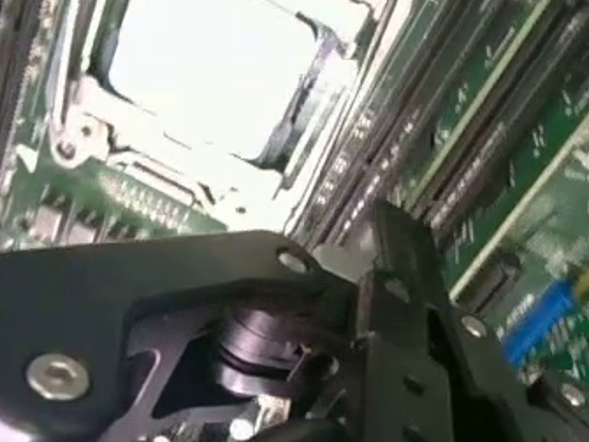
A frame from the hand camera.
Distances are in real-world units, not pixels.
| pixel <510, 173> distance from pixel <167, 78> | 0.091 m |
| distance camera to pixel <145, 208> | 0.209 m |
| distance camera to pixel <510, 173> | 0.179 m |
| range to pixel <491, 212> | 0.176 m |
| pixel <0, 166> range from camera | 0.211 m |
